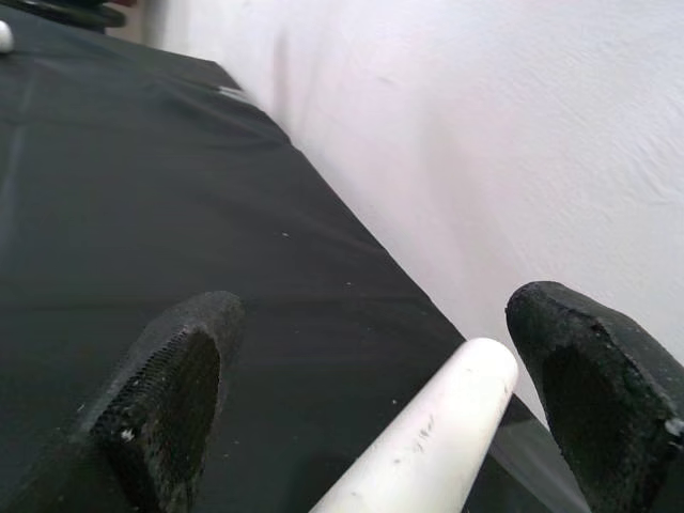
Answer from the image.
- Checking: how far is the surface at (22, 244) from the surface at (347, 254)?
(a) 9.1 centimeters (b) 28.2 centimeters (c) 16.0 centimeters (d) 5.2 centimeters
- b
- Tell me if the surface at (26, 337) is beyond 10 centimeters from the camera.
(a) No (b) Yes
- b
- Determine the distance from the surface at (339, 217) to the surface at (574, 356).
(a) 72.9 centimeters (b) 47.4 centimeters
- b
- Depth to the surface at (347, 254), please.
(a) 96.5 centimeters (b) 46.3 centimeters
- b
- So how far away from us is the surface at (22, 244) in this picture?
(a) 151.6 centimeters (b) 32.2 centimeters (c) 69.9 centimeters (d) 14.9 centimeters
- b
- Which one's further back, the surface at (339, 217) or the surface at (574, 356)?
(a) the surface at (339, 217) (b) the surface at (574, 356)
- a
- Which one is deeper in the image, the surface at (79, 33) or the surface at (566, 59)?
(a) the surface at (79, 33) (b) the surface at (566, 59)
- a
